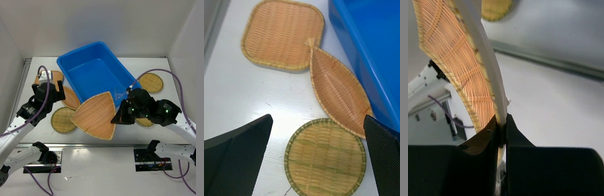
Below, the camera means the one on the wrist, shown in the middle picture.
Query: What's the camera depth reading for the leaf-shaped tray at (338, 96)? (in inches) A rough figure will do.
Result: roughly 15 inches
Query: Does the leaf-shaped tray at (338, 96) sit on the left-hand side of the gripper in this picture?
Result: no
